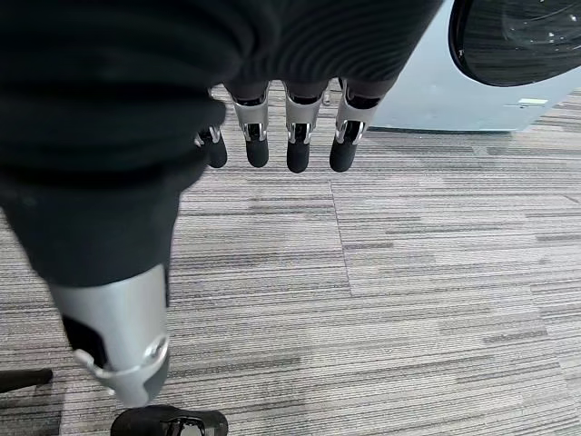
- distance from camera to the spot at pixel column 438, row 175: 0.793 meters
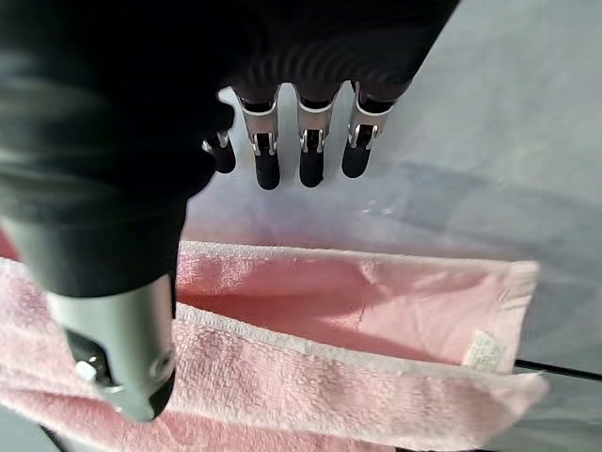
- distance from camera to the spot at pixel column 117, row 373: 0.074 meters
